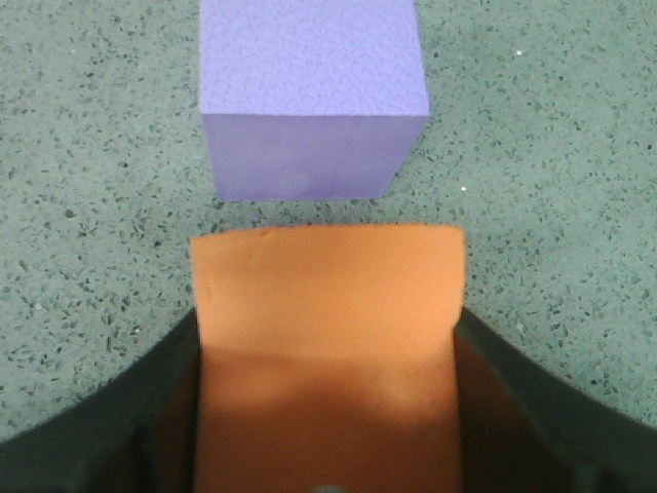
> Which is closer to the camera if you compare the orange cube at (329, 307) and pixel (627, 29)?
orange cube at (329, 307)
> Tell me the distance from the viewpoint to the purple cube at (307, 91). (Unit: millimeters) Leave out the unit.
126
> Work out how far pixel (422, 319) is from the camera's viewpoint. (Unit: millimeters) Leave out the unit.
101
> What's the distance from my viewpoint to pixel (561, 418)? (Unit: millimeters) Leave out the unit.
72
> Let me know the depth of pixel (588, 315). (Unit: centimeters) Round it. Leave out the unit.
18
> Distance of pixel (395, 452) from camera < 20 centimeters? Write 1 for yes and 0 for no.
1
